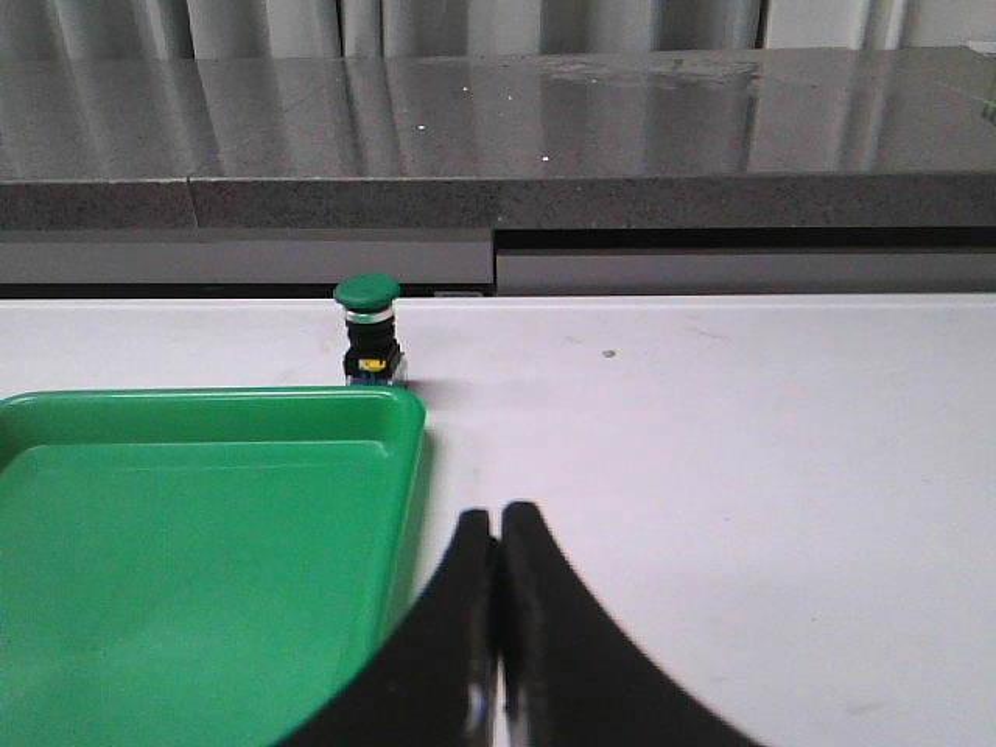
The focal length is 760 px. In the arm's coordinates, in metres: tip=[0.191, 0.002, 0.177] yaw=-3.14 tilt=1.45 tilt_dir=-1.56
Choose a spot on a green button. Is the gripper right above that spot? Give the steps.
Green button: at (364, 291)
Where the gripper would land: below the picture
Error right in the picture ≈ -0.082 m
Error up in the picture ≈ 0.315 m
Picture right, in the arm's axes = (cos(yaw), sin(yaw)) = (cos(-3.14), sin(-3.14)) = (-1.000, -0.002)
Picture up, in the arm's axes = (-sin(yaw), cos(yaw)) = (0.002, -1.000)
Move = error right · picture right + error up · picture up = -0.082 · (-1.000, -0.002) + 0.315 · (0.002, -1.000) = (0.083, -0.315) m
New position = tip + move = (0.191, 0.002) + (0.083, -0.315) = (0.274, -0.313) m
Distance to move = √(0.083² + (-0.315)²) = 0.326 m
Lined up (within 0.02 m)? 0.326 ≥ 0.02, so no
